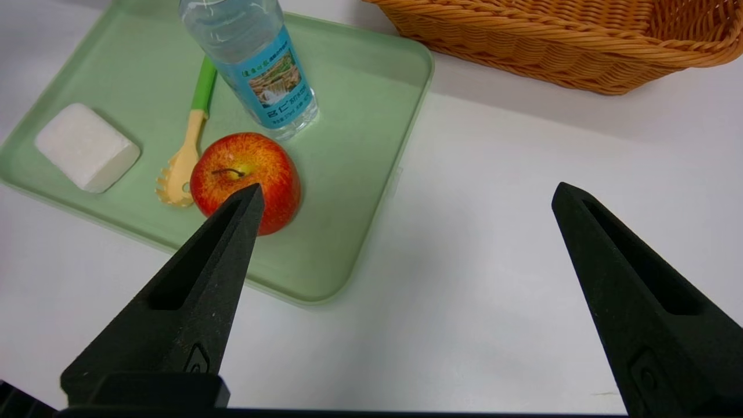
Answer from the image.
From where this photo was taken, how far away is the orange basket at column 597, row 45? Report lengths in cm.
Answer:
26.0 cm
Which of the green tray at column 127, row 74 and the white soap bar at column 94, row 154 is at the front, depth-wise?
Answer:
the white soap bar
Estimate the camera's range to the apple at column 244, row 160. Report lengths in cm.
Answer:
27.5 cm
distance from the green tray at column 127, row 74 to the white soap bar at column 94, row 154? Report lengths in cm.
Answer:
11.6 cm
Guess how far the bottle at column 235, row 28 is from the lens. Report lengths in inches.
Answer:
9.4 in
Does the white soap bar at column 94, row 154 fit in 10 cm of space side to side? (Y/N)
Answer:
Y
